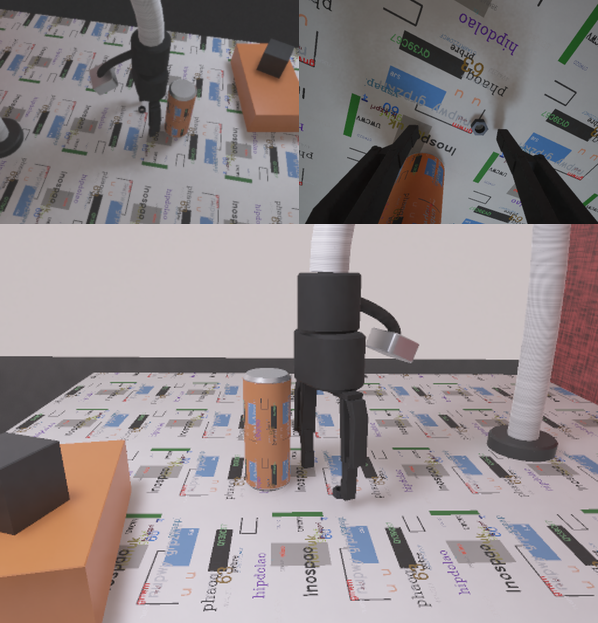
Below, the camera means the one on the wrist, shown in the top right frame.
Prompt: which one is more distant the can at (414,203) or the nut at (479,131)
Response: the nut

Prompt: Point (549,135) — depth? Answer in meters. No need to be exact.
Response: 0.16 m

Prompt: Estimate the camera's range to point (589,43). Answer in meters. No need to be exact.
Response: 0.13 m

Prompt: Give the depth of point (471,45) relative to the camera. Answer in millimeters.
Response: 134 mm

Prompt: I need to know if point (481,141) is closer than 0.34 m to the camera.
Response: yes

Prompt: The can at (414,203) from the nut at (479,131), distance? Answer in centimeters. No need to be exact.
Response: 9 cm

